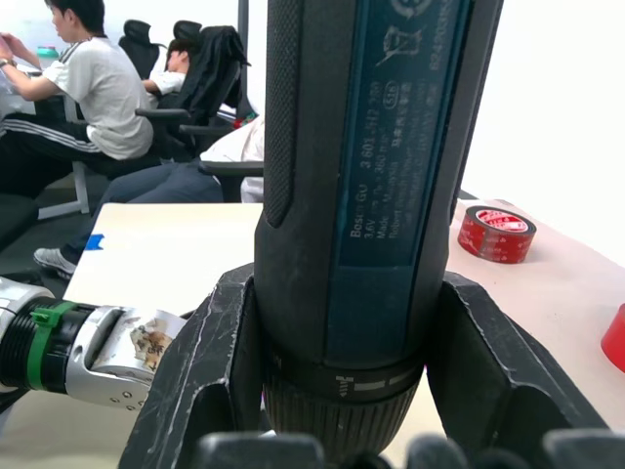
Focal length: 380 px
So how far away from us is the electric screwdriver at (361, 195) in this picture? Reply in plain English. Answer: The depth is 58 mm.
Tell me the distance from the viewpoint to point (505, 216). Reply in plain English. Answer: Looks like 610 mm.
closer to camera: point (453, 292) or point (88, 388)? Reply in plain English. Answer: Point (453, 292) is closer.
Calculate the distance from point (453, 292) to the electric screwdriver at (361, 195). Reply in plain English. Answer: I'd say 29 mm.
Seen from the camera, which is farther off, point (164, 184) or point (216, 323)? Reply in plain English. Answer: Farther: point (164, 184)
